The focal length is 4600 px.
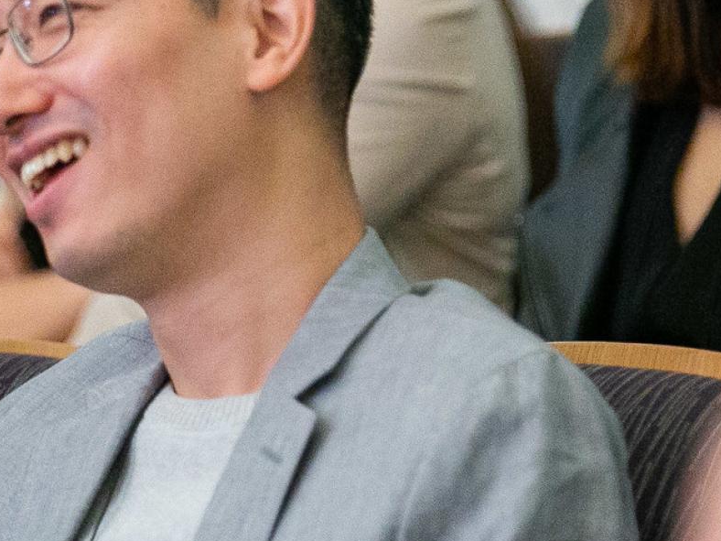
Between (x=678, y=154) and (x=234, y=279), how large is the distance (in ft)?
5.68

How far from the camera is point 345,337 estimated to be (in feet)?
10.1

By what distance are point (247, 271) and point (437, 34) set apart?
180cm

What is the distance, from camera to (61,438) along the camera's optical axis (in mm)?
3425

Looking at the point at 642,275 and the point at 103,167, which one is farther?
the point at 642,275

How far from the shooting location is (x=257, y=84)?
332 centimetres

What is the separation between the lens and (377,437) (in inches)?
115

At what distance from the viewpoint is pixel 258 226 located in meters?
3.28

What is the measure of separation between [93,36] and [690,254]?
4.85 ft

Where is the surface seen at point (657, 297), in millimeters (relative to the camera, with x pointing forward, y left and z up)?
(4713, -302, -27)

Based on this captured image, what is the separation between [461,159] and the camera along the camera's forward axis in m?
5.10

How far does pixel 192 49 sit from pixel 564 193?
5.77 feet

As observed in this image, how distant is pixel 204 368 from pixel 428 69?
67.7 inches

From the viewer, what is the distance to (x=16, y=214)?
211 inches

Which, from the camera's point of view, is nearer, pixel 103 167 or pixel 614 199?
pixel 103 167

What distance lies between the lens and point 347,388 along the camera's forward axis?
304cm

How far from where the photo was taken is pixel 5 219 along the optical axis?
5405mm

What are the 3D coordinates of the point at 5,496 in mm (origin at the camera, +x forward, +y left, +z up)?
(3442, 266, -169)

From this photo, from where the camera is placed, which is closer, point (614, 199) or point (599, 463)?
point (599, 463)

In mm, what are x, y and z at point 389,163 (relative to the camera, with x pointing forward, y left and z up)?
(4909, -31, 114)

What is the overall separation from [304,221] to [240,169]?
61 mm
